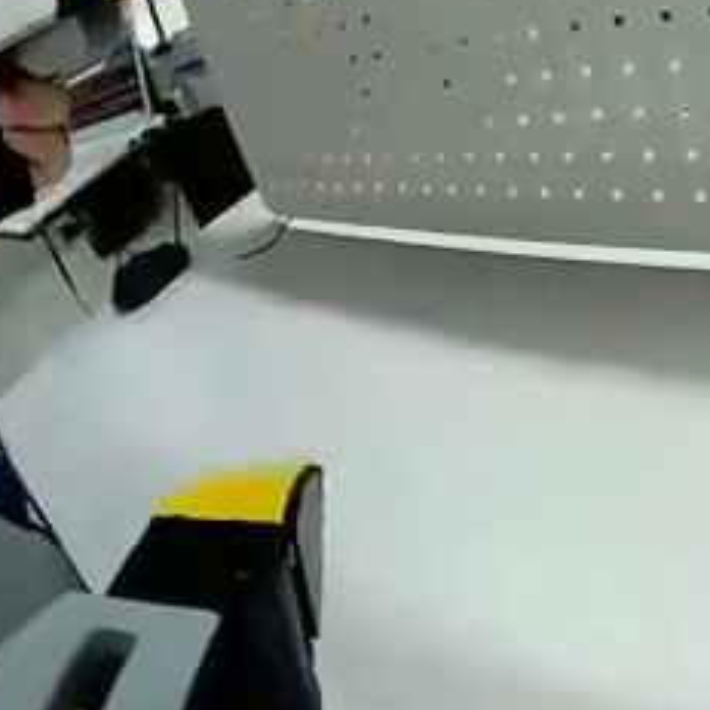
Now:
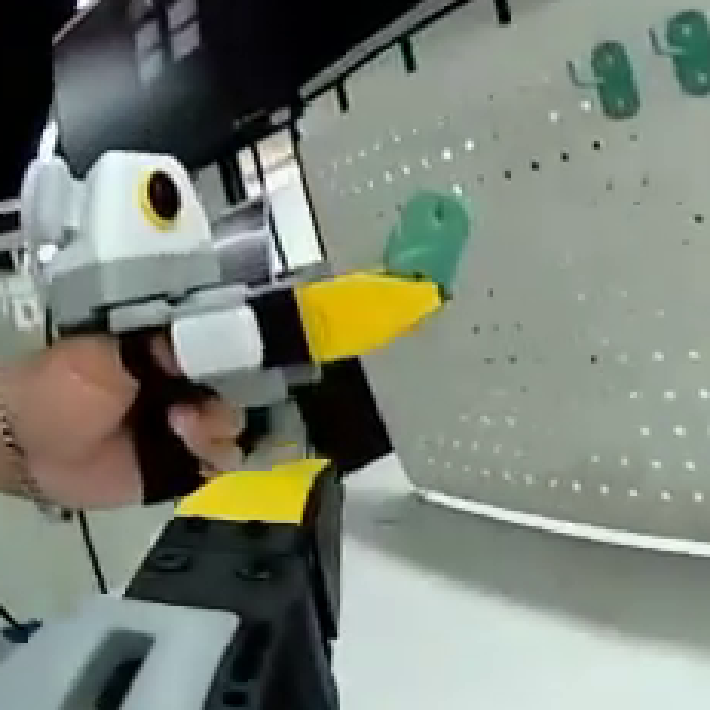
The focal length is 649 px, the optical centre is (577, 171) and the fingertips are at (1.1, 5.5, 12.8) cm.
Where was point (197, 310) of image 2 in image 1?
out of view
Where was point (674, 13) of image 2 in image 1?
out of view
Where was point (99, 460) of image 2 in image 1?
out of view
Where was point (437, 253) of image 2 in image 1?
out of view
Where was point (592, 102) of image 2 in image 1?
out of view
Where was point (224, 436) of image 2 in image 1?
[45, 125]
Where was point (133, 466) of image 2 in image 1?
out of view
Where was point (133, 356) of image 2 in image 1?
out of view
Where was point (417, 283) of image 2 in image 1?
out of view
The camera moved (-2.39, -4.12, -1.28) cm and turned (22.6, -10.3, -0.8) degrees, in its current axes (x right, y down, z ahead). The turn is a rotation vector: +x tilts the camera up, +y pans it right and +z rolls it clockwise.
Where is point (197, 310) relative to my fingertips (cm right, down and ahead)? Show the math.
In image 1: out of view, so can't triangulate
Depth ≈ 20.2 cm
Right of the camera ≈ -13.8 cm
Down from the camera ≈ 5.0 cm
From the fingertips = (right, down, depth) - fingertips = (-13.8, 5.0, 20.2) - (1.1, 5.5, 12.8) = (-14.9, -0.5, 7.4) cm
Would closing now pinch that exact spot? no
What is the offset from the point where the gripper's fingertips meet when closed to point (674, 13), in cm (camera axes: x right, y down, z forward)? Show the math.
In image 1: out of view, so can't triangulate
Depth ≈ 33.3 cm
Right of the camera ≈ 5.1 cm
Down from the camera ≈ -8.4 cm
From the fingertips = (right, down, depth) - fingertips = (5.1, -8.4, 33.3) - (1.1, 5.5, 12.8) = (4.0, -13.9, 20.5) cm
Would closing now pinch that exact spot? no
